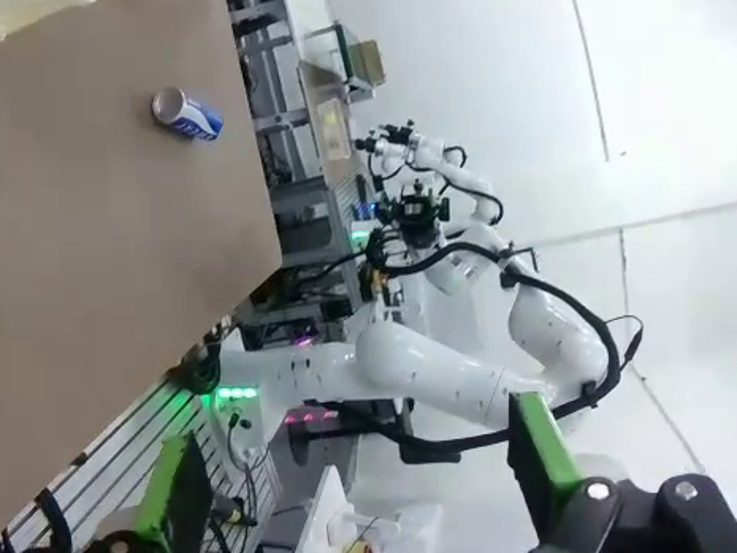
From the blue can seen at x=187, y=114, how far is the surface at x=130, y=49?
=> Around 12 centimetres
Distance, the surface at x=706, y=328 to the surface at x=522, y=97?
=> Around 250 centimetres
closer one? the blue can seen at x=187, y=114 / the surface at x=522, y=97
=> The blue can seen at x=187, y=114
By what amount is the surface at x=706, y=328 deeper than the surface at x=210, y=48?
=> Around 340 centimetres
Where along the depth axis is the surface at x=498, y=111, counting from the camera?
=> Around 425 centimetres
Range to the surface at x=130, y=49?
=> Around 66 centimetres
Guess how far the surface at x=560, y=68 is from the lens.
=> Around 407 centimetres
What's the distance to the surface at x=10, y=141 from the camera position?
=> Around 43 centimetres
